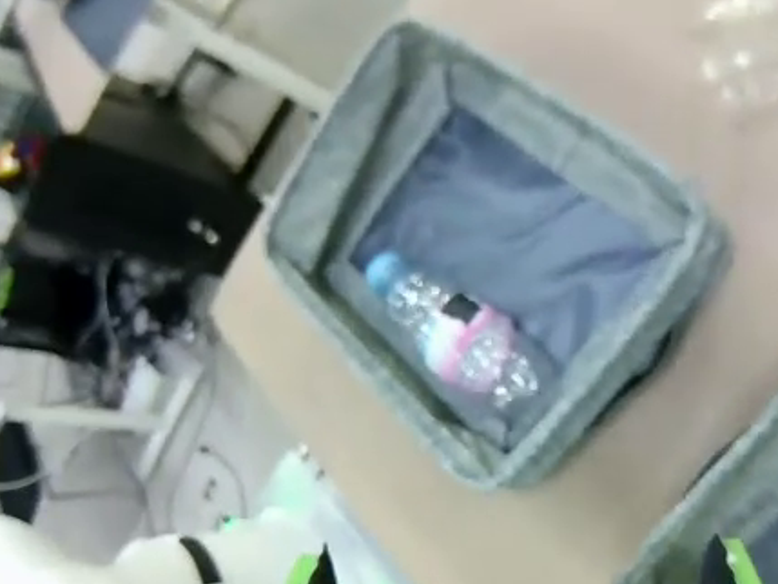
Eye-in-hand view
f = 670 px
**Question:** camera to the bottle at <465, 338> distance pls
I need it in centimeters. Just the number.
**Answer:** 42.5

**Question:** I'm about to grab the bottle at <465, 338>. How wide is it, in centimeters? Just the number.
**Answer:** 5.3

